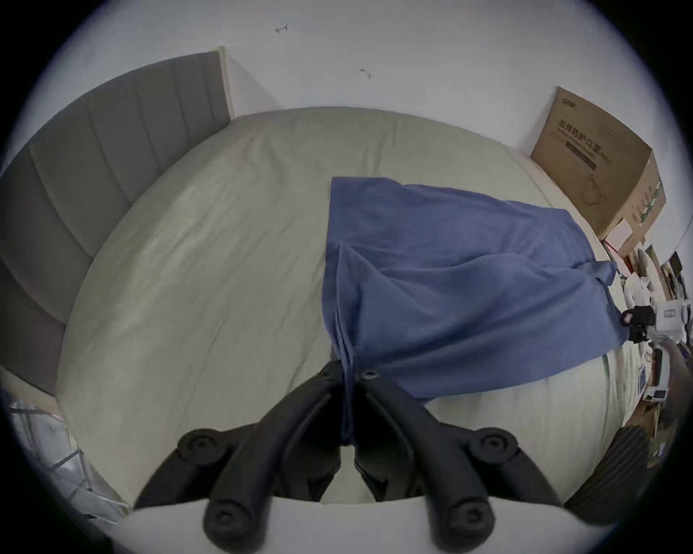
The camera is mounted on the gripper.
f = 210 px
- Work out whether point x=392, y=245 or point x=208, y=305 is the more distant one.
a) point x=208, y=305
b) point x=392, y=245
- b)
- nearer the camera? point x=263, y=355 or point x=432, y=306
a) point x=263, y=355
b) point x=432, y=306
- a)
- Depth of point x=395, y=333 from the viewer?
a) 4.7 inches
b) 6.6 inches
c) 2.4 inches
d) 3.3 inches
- b)
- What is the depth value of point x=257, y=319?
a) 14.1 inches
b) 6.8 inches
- b)
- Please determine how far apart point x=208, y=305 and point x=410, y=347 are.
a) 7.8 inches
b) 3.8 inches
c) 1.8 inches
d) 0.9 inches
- a)
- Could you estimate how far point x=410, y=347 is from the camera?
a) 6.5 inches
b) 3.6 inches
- a)
